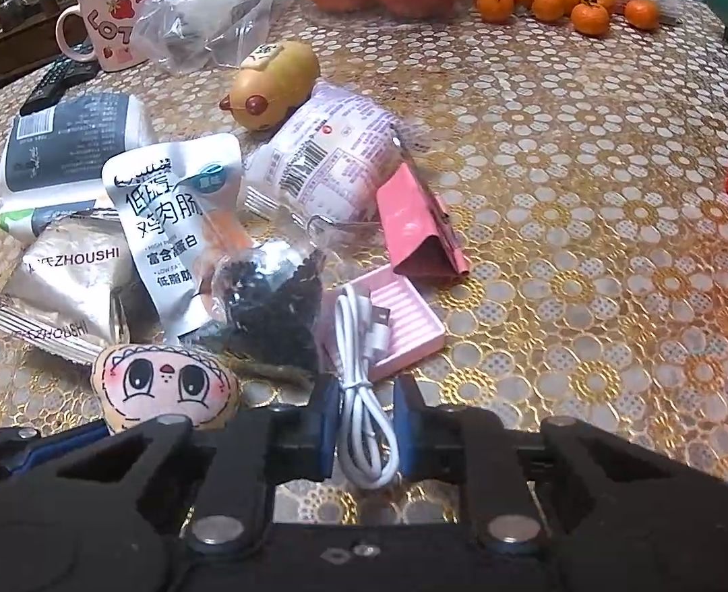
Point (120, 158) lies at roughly 223 mm from the camera.
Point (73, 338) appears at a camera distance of 191 mm.
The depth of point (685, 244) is 212 mm.
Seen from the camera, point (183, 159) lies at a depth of 233 mm.
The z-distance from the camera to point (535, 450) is 86 mm.
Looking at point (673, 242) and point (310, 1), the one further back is point (310, 1).
